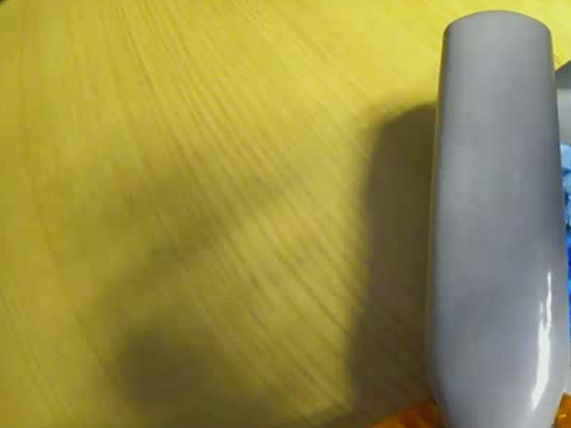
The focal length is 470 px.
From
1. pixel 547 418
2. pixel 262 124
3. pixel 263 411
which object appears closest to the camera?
pixel 547 418

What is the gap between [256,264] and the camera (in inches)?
7.41

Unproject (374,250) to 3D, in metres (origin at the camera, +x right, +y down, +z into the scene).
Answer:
(0.035, 0.016, 0.177)

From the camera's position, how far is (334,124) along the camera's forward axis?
20.7 centimetres

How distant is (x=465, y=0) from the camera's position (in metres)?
0.227

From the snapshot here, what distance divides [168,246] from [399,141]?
4.51 inches

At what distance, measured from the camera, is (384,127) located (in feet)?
0.657

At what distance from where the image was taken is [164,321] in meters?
0.186

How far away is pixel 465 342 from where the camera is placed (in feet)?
0.321

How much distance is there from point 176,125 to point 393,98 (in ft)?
0.361

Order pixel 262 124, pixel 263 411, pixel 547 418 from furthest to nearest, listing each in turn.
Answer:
pixel 262 124
pixel 263 411
pixel 547 418

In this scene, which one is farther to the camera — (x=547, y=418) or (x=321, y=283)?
(x=321, y=283)

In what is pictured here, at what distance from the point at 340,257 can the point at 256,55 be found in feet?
0.436

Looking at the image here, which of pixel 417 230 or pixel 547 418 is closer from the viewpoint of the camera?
pixel 547 418

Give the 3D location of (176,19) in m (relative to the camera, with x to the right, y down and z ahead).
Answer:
(-0.082, -0.131, 0.267)

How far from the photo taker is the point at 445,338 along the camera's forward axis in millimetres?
100

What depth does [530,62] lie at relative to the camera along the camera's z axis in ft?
0.374

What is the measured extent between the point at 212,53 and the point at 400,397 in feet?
0.698

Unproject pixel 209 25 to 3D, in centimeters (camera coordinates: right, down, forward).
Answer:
(-5.6, -12.2, 25.7)

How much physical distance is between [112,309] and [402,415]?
134 millimetres

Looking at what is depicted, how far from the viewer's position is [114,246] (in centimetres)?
20.6

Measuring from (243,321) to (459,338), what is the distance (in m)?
0.100

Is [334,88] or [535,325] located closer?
[535,325]
